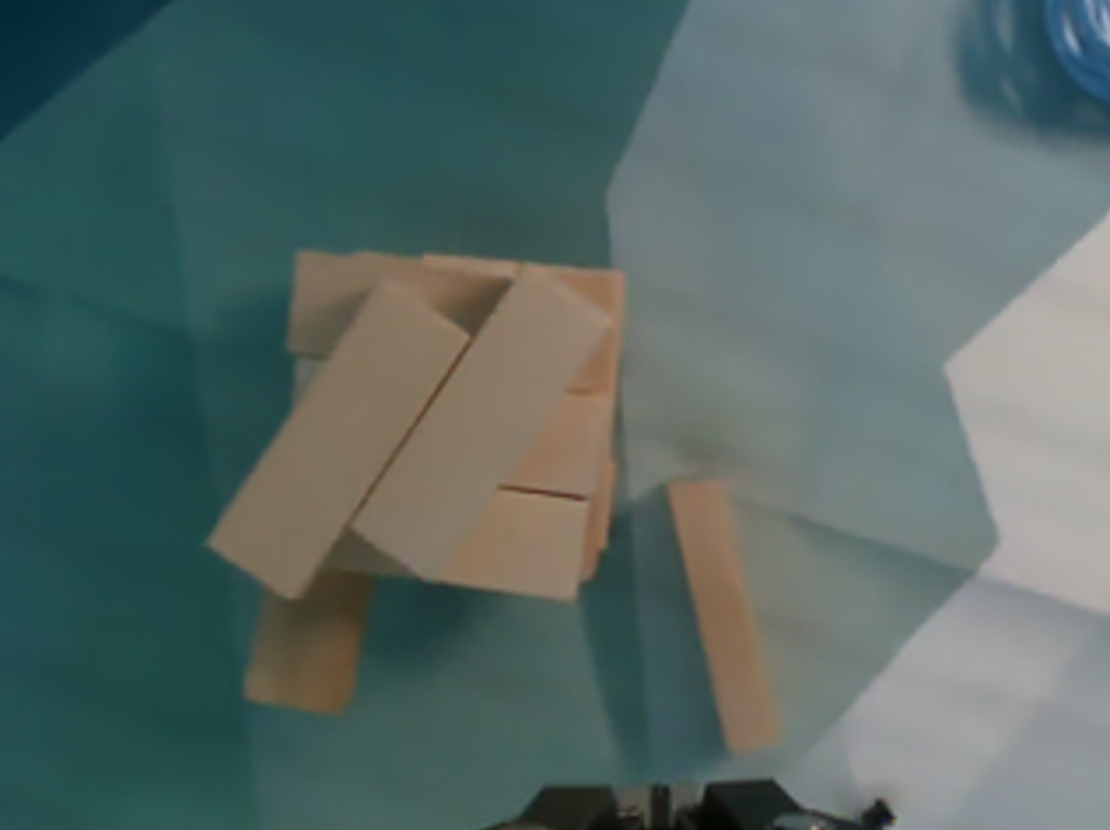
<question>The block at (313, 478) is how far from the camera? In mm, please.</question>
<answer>about 369 mm</answer>
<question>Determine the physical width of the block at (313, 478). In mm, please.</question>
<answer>about 24 mm</answer>
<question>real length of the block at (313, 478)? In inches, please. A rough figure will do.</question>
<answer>about 3 in</answer>
